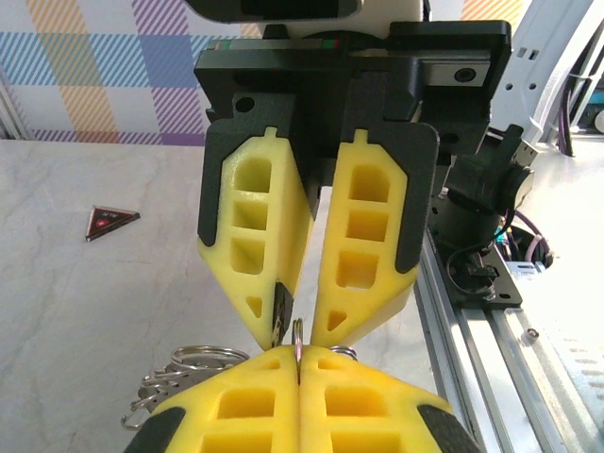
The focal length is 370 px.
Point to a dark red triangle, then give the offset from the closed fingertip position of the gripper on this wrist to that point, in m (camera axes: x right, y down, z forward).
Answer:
[111, 221], offset (-0.235, -0.043, 0.374)

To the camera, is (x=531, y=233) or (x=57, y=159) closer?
(x=531, y=233)

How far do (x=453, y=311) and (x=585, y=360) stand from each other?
0.11 m

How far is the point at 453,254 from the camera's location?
1.273 ft

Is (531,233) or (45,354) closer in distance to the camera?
(45,354)

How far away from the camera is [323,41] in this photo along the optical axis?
0.12 meters

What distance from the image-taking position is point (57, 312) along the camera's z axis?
0.36 metres

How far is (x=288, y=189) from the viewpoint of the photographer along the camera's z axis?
11.2cm

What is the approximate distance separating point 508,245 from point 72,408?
48.0 cm

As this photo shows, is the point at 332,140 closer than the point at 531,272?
Yes

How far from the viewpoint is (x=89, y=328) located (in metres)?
0.35

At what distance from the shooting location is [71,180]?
0.56m

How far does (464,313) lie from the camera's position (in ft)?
1.20

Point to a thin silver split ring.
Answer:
(298, 332)

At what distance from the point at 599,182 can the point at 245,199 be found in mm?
667

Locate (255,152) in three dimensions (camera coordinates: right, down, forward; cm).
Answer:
(-1.2, -2.2, 11.1)

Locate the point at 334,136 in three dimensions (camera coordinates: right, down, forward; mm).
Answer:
(14, -33, 135)

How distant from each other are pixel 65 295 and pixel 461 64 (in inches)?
16.23

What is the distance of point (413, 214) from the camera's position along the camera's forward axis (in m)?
0.10
